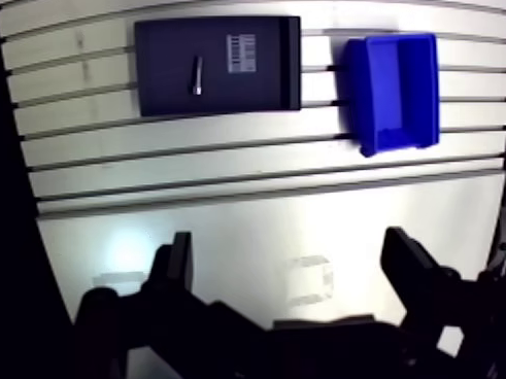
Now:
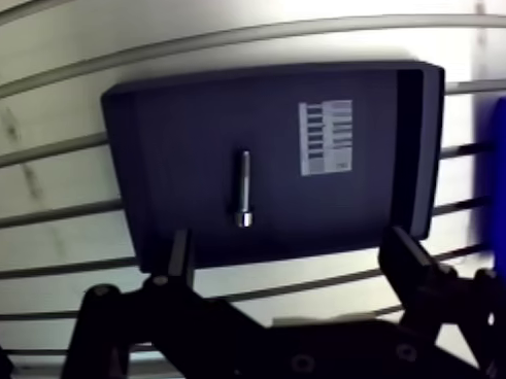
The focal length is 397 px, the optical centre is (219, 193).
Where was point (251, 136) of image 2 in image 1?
[202, 50]
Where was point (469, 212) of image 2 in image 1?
[337, 109]
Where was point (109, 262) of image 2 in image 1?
[121, 123]
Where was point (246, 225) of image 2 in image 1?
[198, 93]
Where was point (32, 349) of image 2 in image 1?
[56, 196]
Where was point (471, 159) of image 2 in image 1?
[333, 74]
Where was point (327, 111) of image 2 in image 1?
[241, 39]
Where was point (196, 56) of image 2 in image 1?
[179, 11]
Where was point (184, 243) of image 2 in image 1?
on the gripper
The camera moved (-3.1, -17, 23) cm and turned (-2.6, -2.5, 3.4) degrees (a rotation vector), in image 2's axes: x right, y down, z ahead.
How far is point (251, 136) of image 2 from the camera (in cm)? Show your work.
In image 1: (202, 50)
Lens distortion: too large to triangulate
Depth ≈ 25.1 cm
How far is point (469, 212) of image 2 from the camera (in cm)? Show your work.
In image 1: (337, 109)
Lens distortion: too large to triangulate
Depth ≈ 28.7 cm
